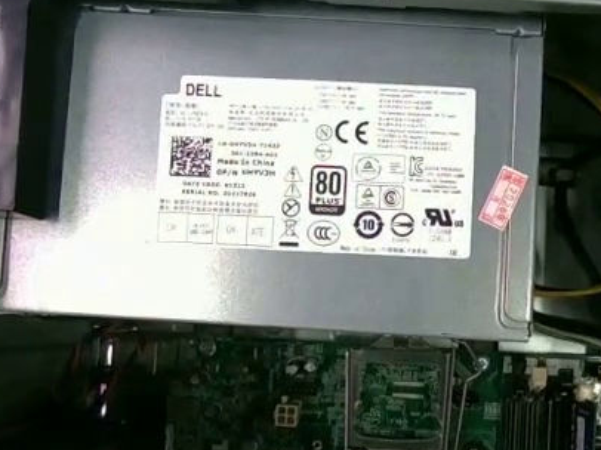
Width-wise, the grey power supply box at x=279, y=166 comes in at 3.1in.
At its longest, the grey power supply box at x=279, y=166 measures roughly 4.6in.
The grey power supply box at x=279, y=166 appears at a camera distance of 5.7in.
